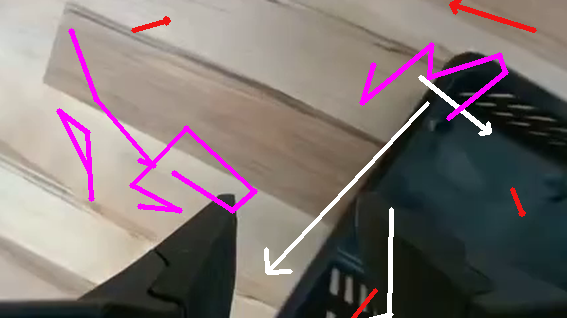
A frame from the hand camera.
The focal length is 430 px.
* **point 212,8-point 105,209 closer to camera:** point 212,8
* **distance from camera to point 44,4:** 6.9 inches
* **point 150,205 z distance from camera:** 7.8 inches
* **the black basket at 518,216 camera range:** 7.1 inches
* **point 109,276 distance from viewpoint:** 8.3 inches
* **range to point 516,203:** 7.1 inches
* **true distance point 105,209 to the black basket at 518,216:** 7.1 inches
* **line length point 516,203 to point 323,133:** 3.2 inches
